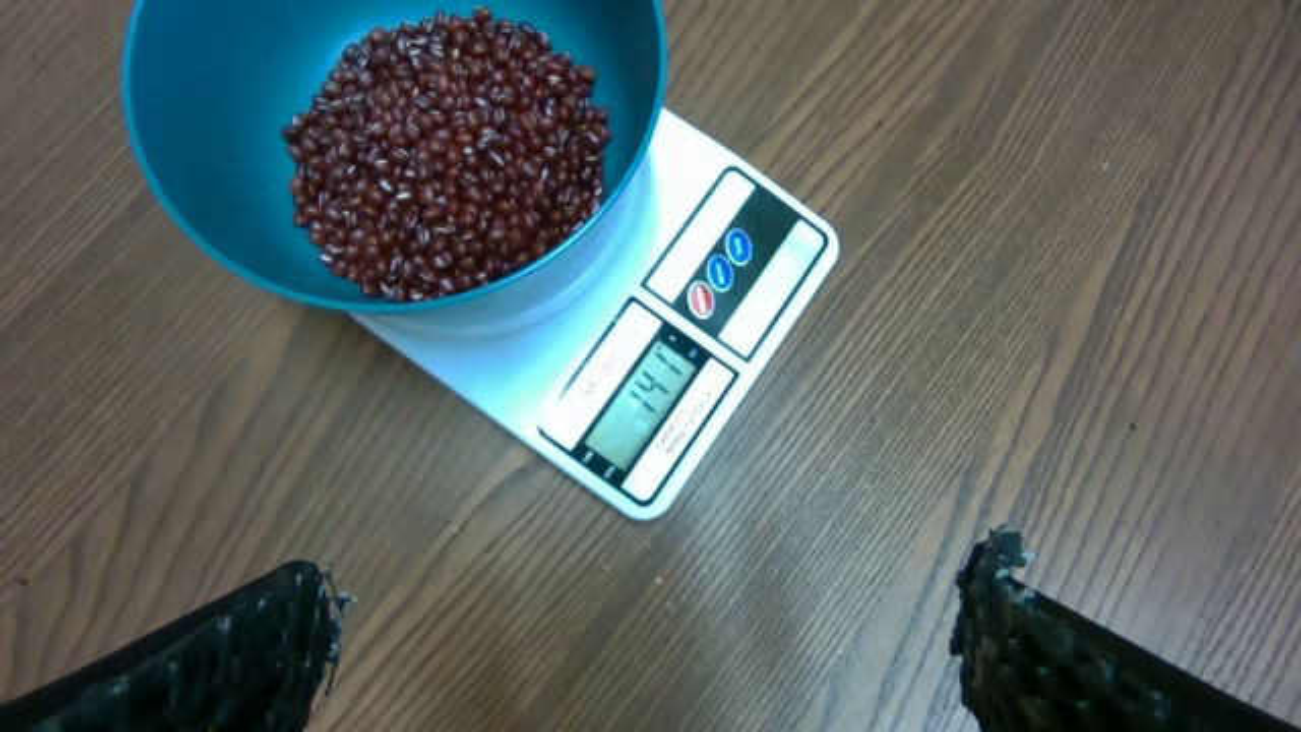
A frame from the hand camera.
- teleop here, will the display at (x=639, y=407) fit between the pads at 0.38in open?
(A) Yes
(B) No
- B
